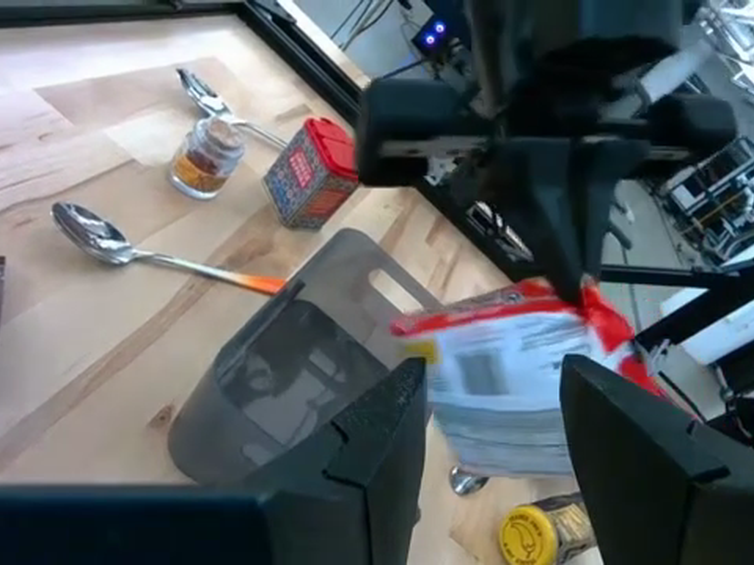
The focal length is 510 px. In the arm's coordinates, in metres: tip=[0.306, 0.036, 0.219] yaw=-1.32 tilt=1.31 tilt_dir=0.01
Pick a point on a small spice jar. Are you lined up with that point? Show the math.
Small spice jar: pixel (211, 151)
Where the gripper would land if lowered vertically: below the picture
Error right in the picture ≈ -0.089 m
Error up in the picture ≈ 0.288 m
Picture right, in the arm's axes = (cos(yaw), sin(yaw)) = (cos(-1.32), sin(-1.32)) = (0.248, -0.969)
Picture up, in the arm's axes = (-sin(yaw), cos(yaw)) = (0.969, 0.248)
Move = error right · picture right + error up · picture up = -0.089 · (0.248, -0.969) + 0.288 · (0.969, 0.248) = (0.257, 0.158) m
Goal = tip + move = (0.306, 0.036) + (0.257, 0.158) = (0.563, 0.194) m
Length of the move = √(0.257² + 0.158²) = 0.302 m
Lined up (within 0.02 m)? 0.302 ≥ 0.02, so no
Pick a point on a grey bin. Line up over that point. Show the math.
Grey bin: pixel (311, 352)
Where the gripper would land if lowered vertically: below the picture
Error right in the picture ≈ 0.050 m
Error up in the picture ≈ 0.201 m
Picture right, in the arm's axes = (cos(yaw), sin(yaw)) = (cos(-1.32), sin(-1.32)) = (0.248, -0.969)
Picture up, in the arm's axes = (-sin(yaw), cos(yaw)) = (0.969, 0.248)
Move = error right · picture right + error up · picture up = 0.050 · (0.248, -0.969) + 0.201 · (0.969, 0.248) = (0.207, 0.001) m
Goal = tip + move = (0.306, 0.036) + (0.207, 0.001) = (0.513, 0.037) m
Length of the move = √(0.207² + 0.001²) = 0.207 m
Lined up already (within 0.02 m)? 0.207 ≥ 0.02, so no
